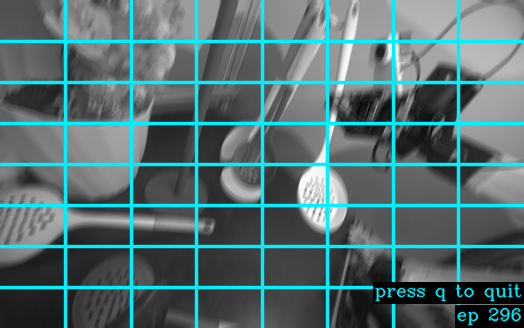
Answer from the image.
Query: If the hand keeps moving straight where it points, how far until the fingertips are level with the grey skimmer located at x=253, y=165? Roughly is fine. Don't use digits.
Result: thirty-two centimetres
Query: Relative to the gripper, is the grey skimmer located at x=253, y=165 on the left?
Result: yes
